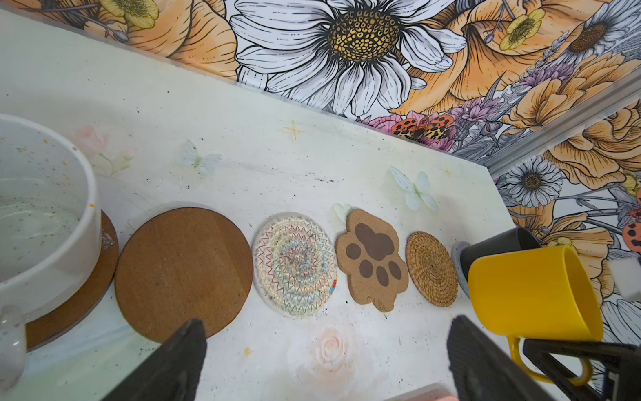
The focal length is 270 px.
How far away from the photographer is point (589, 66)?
49.3cm

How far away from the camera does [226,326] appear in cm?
24.8

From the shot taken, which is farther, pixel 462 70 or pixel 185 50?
pixel 462 70

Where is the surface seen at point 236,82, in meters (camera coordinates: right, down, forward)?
(-0.129, -0.170, 0.414)

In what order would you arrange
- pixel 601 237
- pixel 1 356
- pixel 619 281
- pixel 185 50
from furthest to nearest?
1. pixel 601 237
2. pixel 185 50
3. pixel 619 281
4. pixel 1 356

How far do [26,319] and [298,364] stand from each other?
0.653 ft

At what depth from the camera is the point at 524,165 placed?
0.71 metres

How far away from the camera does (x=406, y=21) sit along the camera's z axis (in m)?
0.36

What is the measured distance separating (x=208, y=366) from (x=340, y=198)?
0.23 m

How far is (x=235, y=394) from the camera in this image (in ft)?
0.79

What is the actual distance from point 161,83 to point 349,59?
257 millimetres

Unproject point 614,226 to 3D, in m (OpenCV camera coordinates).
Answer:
(0.611, 0.049, 0.558)

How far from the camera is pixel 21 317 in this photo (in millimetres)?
152

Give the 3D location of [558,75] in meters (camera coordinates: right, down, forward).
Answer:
(0.462, -0.226, 0.502)

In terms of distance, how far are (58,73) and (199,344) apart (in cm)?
32.3

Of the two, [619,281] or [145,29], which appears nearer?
[619,281]

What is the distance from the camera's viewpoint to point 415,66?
0.43 metres

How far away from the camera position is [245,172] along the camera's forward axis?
13.09 inches

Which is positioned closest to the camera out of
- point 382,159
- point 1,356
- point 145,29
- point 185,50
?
point 1,356

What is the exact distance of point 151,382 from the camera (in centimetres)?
7.3

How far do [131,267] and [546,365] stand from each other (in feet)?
1.27

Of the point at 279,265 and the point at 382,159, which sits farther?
the point at 382,159

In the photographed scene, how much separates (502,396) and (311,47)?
15.86 inches
